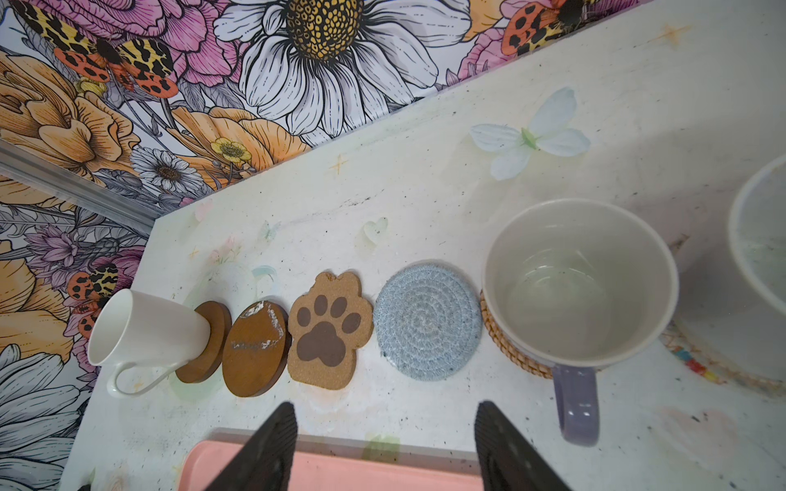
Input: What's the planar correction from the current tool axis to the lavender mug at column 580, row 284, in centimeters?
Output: right by 14.8 and down by 2.4
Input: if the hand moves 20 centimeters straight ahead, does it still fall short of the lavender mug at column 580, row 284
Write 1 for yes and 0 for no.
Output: 0
